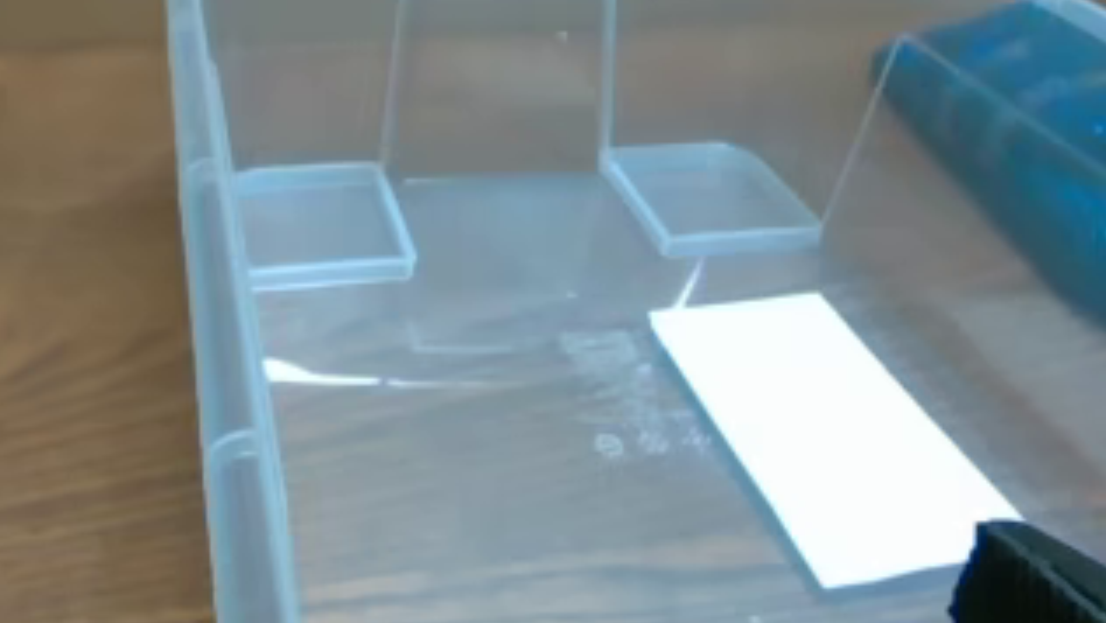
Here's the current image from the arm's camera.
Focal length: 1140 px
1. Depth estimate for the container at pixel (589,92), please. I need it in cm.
48.6 centimetres, roughly.
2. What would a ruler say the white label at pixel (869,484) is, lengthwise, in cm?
About 11.8 centimetres.
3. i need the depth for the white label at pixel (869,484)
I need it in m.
I'd say 0.343 metres.
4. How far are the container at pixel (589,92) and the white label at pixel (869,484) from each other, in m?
About 0.202 metres apart.
